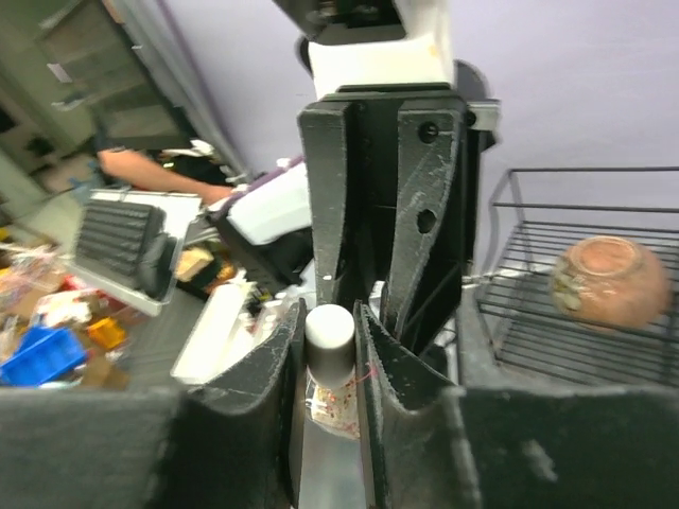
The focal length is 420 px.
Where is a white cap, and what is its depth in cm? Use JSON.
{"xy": [331, 350], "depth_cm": 12.2}
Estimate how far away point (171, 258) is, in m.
0.628
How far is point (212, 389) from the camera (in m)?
0.077
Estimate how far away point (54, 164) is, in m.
4.580
